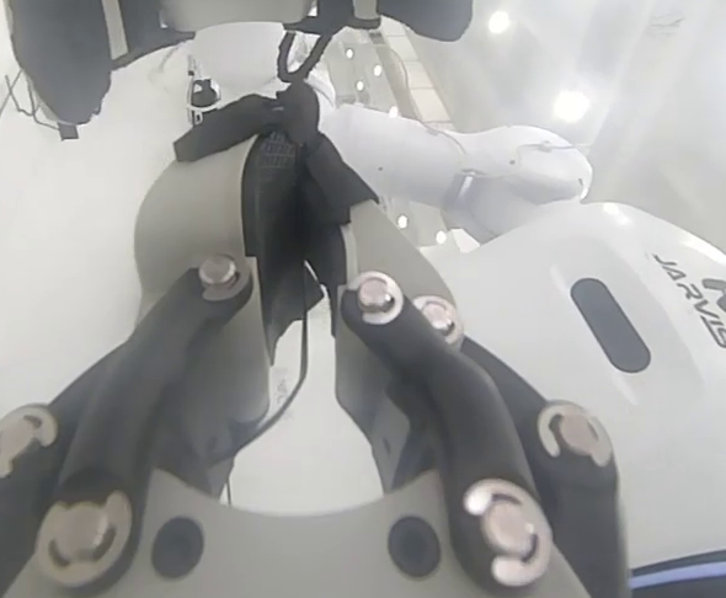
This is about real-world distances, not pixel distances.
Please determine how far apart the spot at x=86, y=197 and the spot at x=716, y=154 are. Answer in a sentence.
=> Measured in 3D, the distance from the spot at x=86, y=197 to the spot at x=716, y=154 is 159.2in.
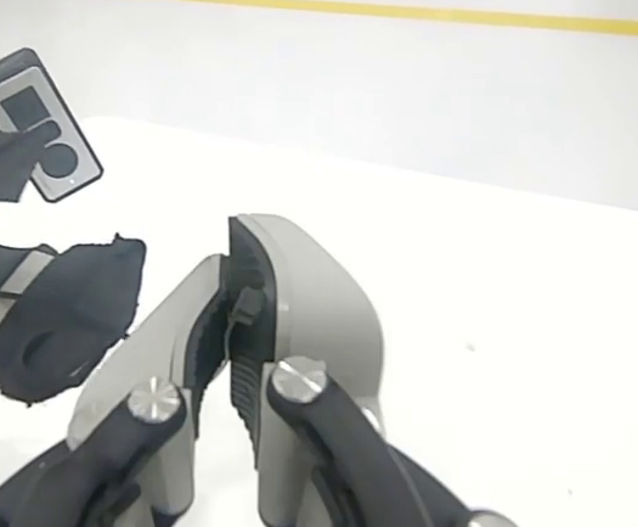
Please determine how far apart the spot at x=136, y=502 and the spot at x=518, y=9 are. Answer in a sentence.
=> Measured in 3D, the distance from the spot at x=136, y=502 to the spot at x=518, y=9 is 95.9in.
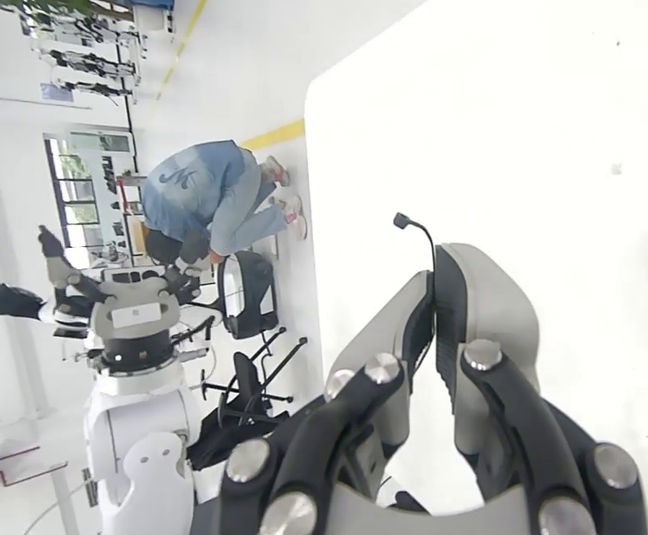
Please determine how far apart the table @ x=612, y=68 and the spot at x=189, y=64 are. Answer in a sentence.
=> Measured in 3D, the distance from the table @ x=612, y=68 to the spot at x=189, y=64 is 200.3in.
